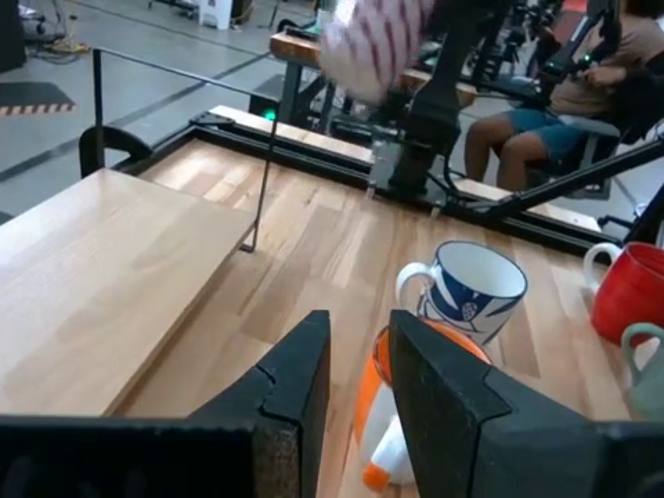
Is the blue mug seen at (473, 309) less or more of a hazard to an arm working on the left side of the view than to one on the right?
1) more
2) less
2) less
With fake shallow focus locked on the nearest part of the scene, which of the orange mug seen at (386, 468) or the blue mug seen at (473, 309) would look crisper?
1) the blue mug
2) the orange mug
2) the orange mug
